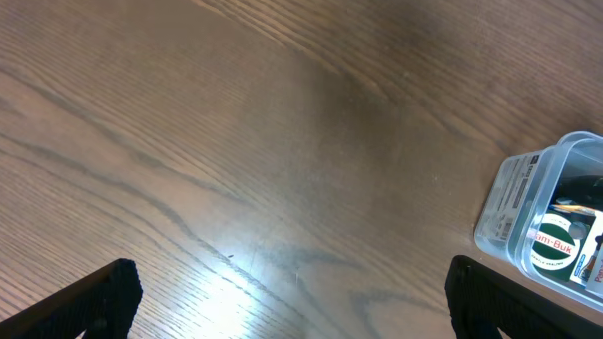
is the container seen at x=530, y=174 left of the jaws
Options: Yes | No
No
how far till the fingertips are even with the container seen at x=530, y=174
Options: 0.095 m | 0.193 m | 0.135 m | 0.066 m
0.193 m
